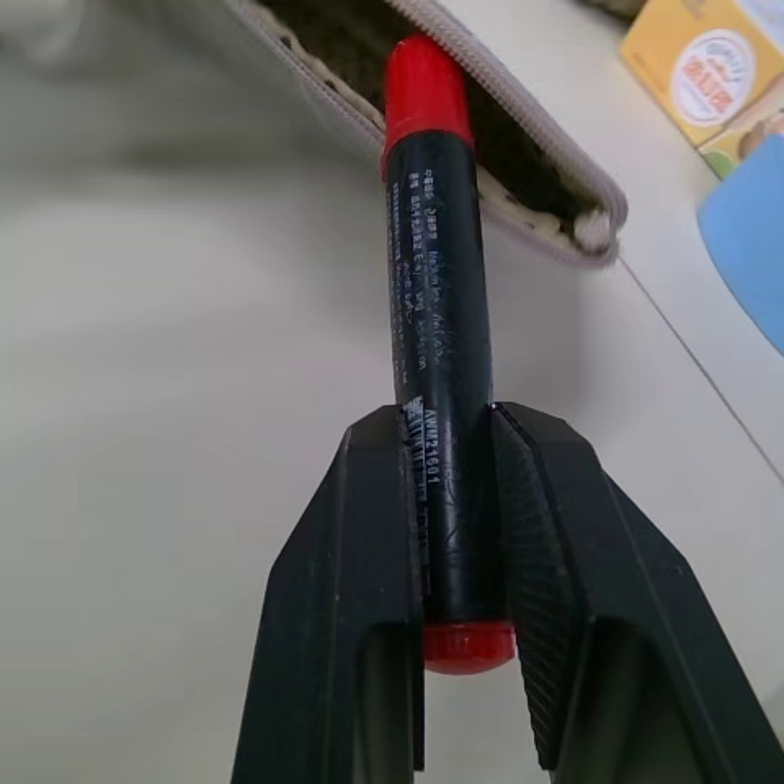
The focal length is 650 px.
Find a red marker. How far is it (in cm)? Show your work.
Position in the image: (432, 329)
Edge pixels: (393, 358), (490, 350)
Apparent span = √((490 − 393)² + (358 − 350)²) = 97 px
Physical span ≈ 1.5 cm
Distance from the camera = focal length × physical span / apparent span = 650 × 1.5 / 97 = 10.1 cm
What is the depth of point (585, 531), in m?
0.06
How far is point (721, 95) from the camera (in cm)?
34.3
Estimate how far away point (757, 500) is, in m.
0.23
